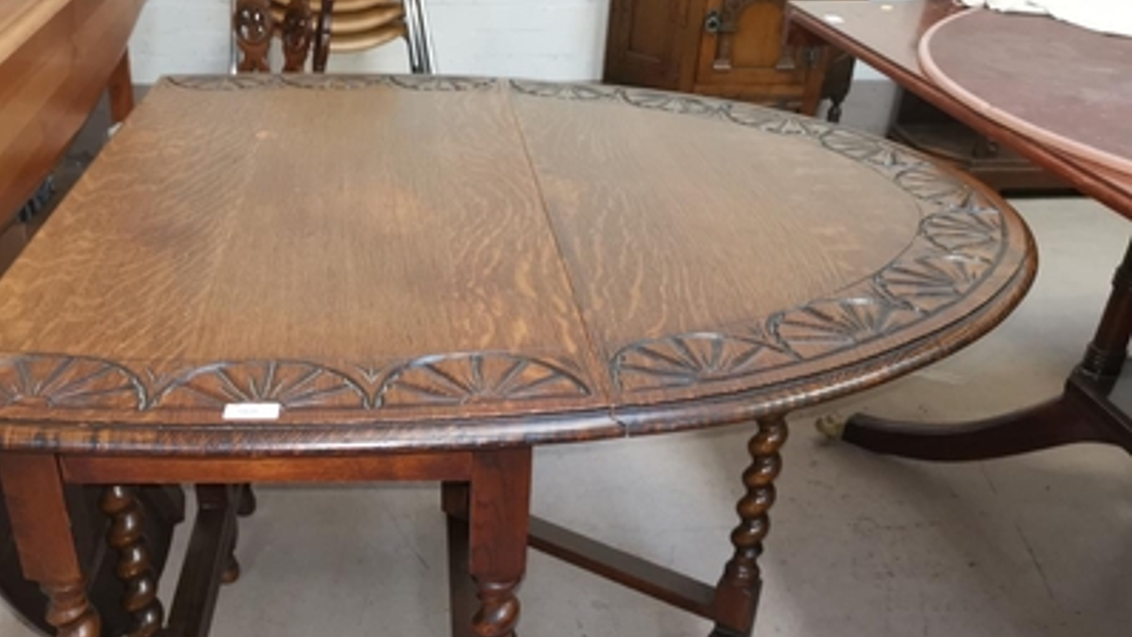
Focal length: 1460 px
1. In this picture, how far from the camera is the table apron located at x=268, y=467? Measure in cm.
135 cm.
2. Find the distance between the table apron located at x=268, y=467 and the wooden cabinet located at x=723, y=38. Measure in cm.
275 cm.
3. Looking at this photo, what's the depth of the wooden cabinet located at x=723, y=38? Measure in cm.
367 cm.
